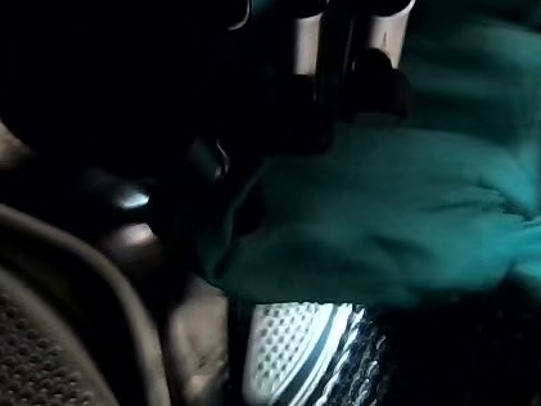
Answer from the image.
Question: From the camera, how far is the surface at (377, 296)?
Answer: 12 cm, roughly.

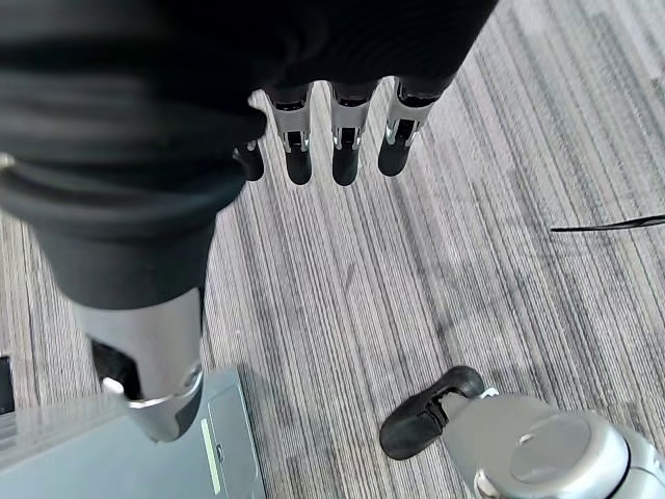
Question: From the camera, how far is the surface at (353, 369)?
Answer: 52 cm, roughly.

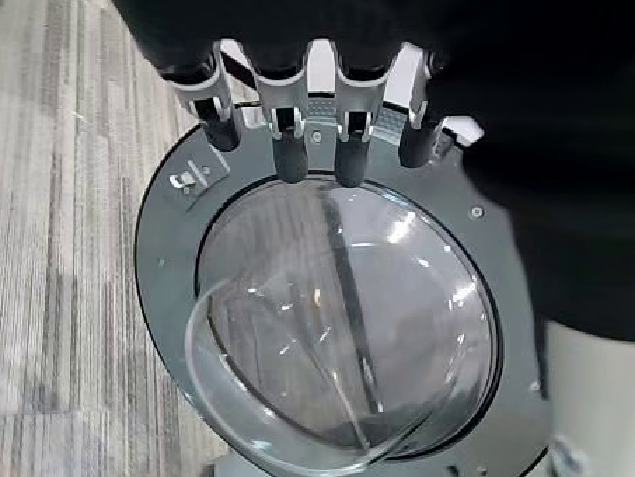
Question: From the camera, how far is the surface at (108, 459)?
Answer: 60 cm, roughly.

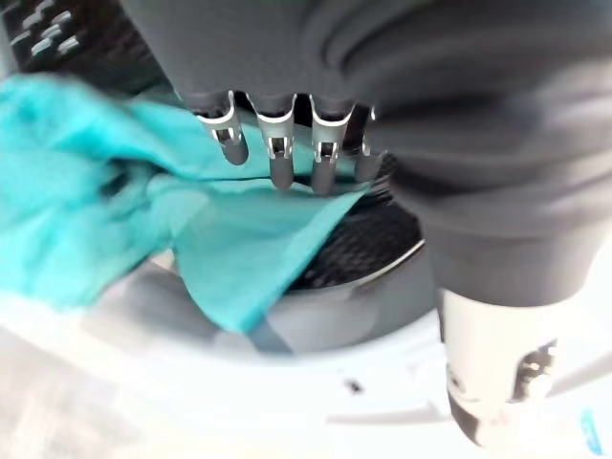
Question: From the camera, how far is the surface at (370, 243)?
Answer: 19 cm, roughly.

